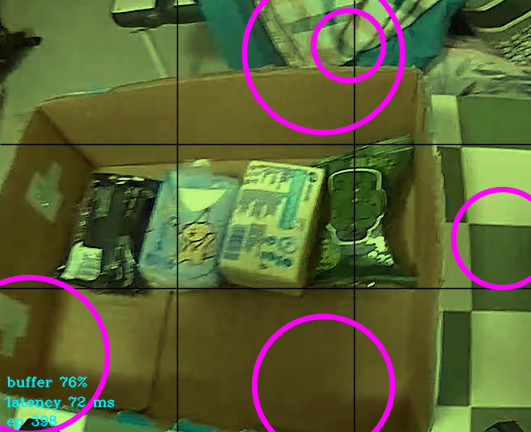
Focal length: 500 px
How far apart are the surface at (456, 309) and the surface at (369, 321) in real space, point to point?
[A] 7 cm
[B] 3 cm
A
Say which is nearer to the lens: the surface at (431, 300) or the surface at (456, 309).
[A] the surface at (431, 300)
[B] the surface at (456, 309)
A
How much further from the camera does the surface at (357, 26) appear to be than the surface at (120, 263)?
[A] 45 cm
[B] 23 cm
A
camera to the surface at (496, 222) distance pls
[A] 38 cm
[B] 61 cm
A
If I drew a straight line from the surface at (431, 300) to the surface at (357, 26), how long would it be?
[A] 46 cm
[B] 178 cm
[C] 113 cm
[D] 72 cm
D
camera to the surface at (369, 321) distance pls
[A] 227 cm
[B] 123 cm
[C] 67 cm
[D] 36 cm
D
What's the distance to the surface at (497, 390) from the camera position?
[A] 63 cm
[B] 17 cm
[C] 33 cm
C
